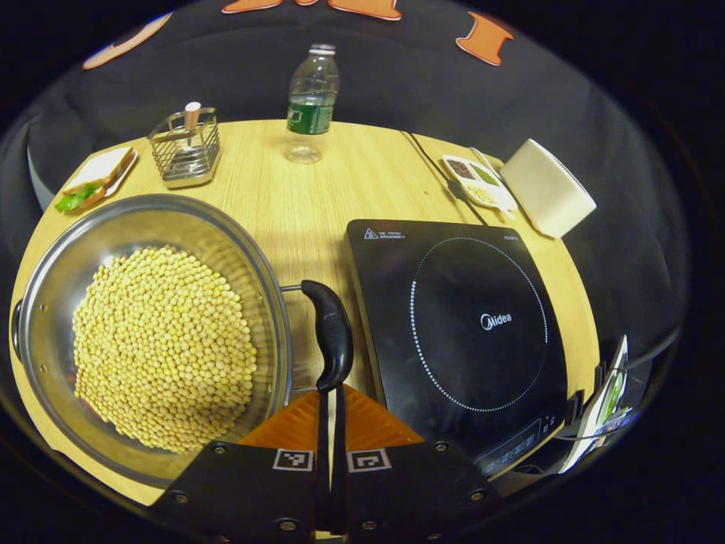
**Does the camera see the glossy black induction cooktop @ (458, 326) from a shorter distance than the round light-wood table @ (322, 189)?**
yes

